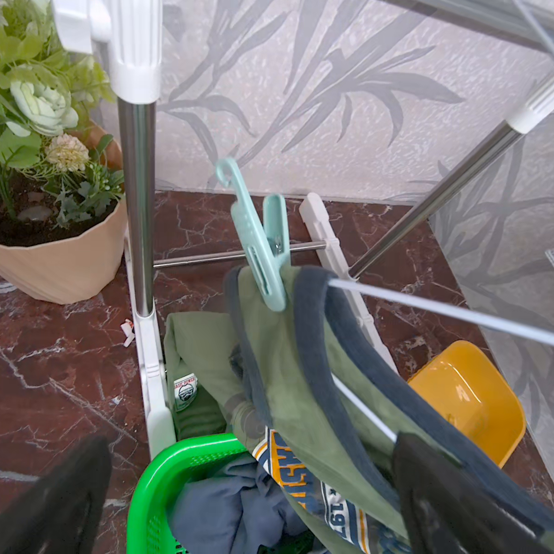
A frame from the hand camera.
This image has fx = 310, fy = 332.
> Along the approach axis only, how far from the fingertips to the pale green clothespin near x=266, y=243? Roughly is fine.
I'd say 8 cm.
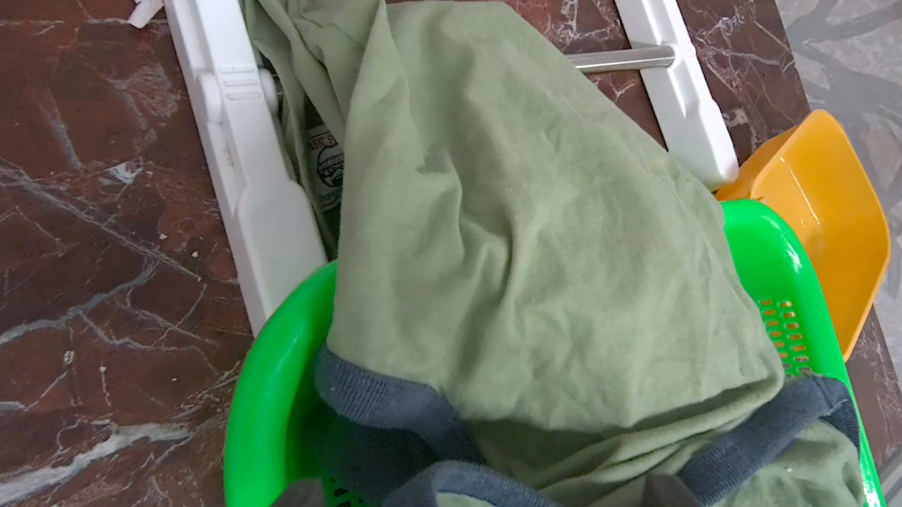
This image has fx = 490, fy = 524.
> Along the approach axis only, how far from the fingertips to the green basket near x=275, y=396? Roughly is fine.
I'd say 5 cm.
